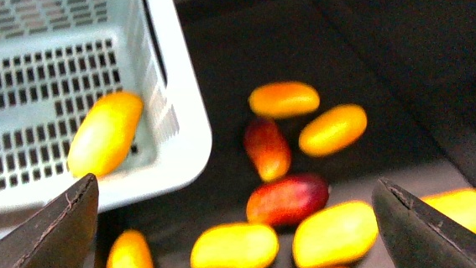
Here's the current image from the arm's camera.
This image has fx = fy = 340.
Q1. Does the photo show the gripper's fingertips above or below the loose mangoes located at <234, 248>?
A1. In the photo, the gripper's fingertips are above the loose mangoes located at <234, 248>.

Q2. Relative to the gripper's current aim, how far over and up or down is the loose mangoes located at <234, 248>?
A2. I'd say 2.4 cm right and 27.1 cm down.

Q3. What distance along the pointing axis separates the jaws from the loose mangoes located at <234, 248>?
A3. That'd be 19.0 cm.

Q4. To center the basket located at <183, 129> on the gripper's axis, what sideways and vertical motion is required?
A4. It's 2.7 cm left and 7.2 cm down.

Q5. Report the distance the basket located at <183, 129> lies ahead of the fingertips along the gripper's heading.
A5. About 14.4 cm.

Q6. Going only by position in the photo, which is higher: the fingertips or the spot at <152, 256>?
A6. In the photo, the fingertips appear higher than the spot at <152, 256>.

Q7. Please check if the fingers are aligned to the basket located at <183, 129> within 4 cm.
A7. No.

